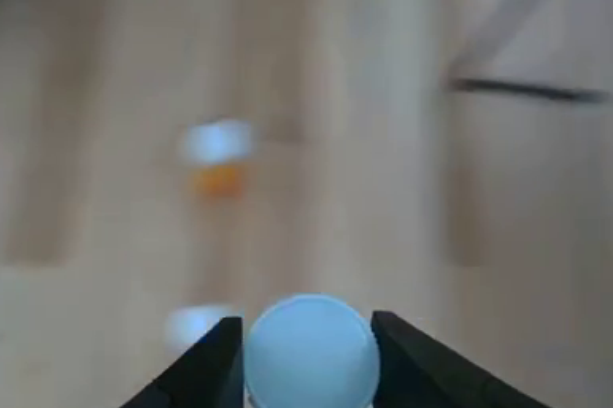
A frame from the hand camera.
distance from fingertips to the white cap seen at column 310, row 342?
1.8 cm
